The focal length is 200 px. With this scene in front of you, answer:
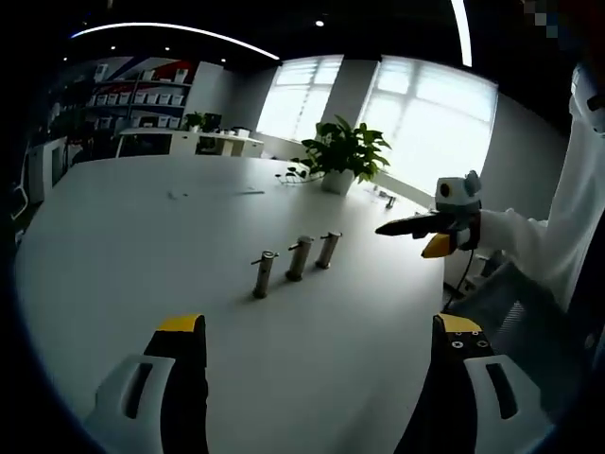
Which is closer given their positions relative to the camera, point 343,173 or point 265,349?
point 265,349

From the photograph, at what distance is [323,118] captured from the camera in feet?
9.21

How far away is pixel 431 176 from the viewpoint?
212.9cm

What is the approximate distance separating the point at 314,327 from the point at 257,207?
0.35 meters

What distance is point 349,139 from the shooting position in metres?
0.84

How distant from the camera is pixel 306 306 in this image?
9.69 inches

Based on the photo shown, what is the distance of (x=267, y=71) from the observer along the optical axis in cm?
358.7

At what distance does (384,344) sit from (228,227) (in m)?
0.33

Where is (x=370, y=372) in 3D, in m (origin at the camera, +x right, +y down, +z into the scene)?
(0.061, 0.156, 0.175)

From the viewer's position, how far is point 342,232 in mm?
512

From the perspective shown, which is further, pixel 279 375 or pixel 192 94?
pixel 192 94

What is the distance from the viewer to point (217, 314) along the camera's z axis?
18.8cm

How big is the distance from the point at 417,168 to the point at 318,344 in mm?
2569

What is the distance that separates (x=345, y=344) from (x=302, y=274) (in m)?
0.13

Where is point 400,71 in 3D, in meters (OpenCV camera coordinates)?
(1.228, -2.299, 2.005)

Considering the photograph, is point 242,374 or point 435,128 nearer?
point 242,374

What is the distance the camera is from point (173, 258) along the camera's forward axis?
0.23 metres
